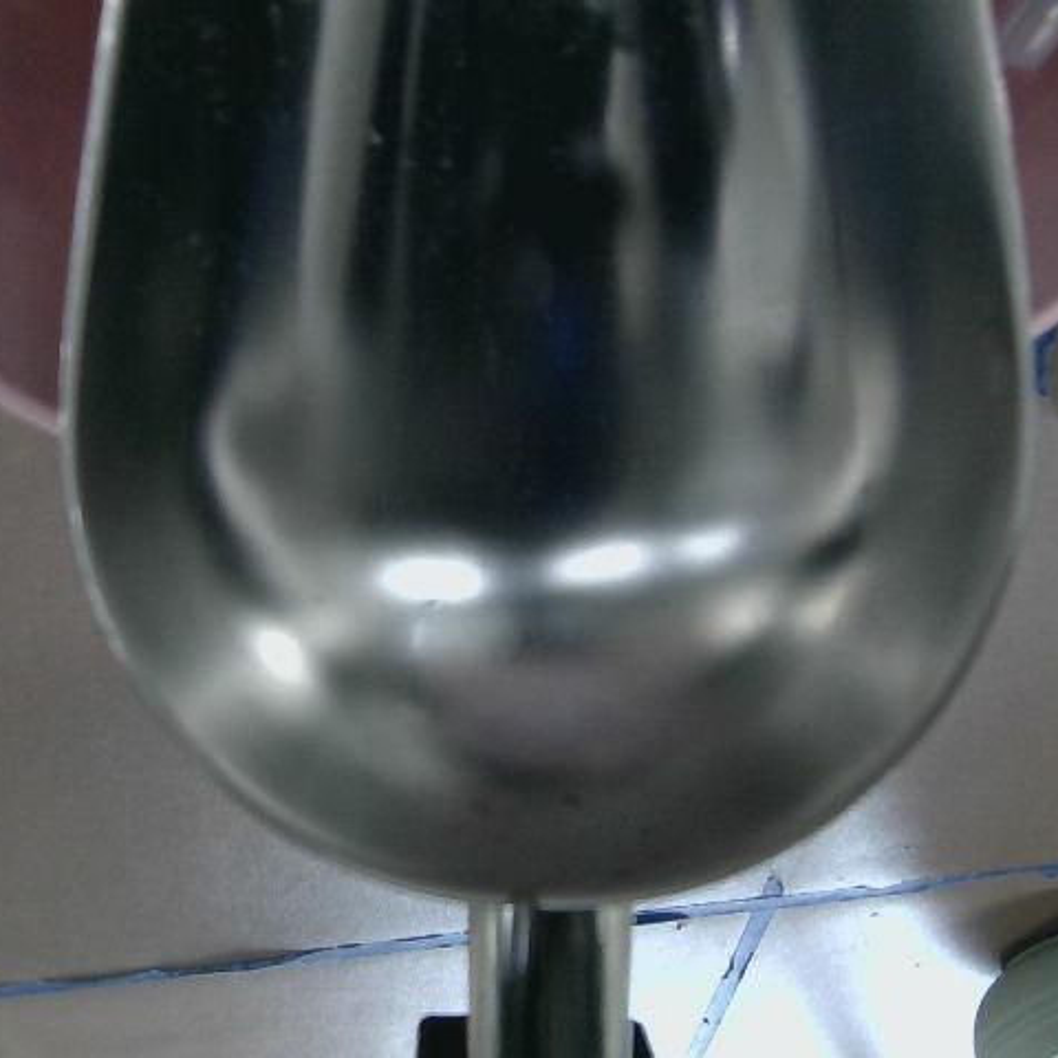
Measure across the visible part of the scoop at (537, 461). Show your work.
Real size: about 10.2 cm
Opposite edges: (69, 461), (1023, 461)
Size in pixels = 1023 - 69 = 954 px
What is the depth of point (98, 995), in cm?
40.2
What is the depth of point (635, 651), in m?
0.095
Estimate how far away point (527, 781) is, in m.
0.097
